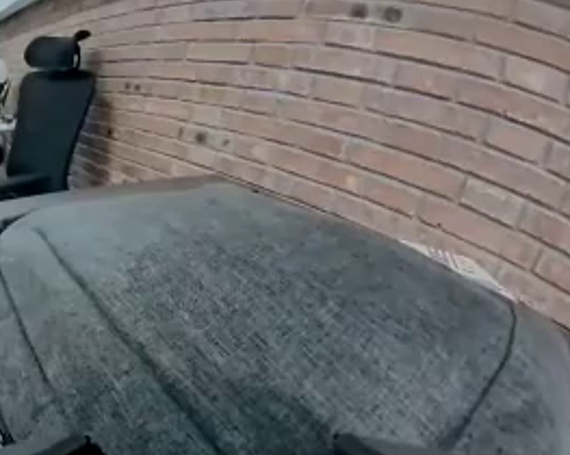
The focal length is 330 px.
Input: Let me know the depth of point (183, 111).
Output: The camera sees point (183, 111) at a depth of 95.9 cm.
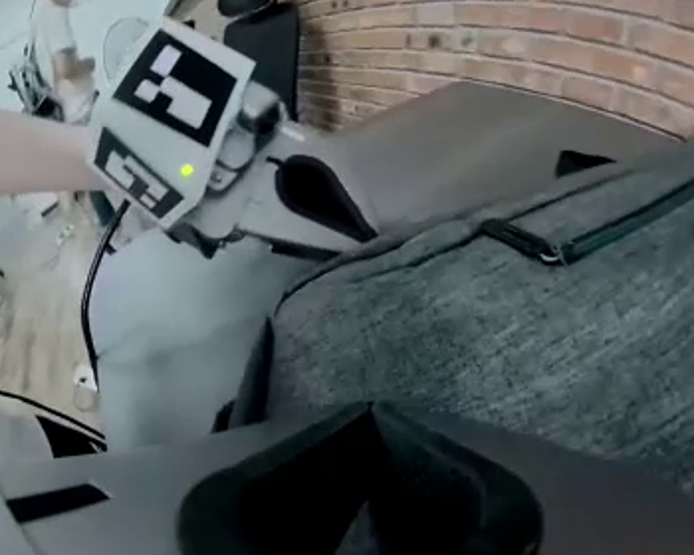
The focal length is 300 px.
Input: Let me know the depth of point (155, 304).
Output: The camera sees point (155, 304) at a depth of 29.5 cm.
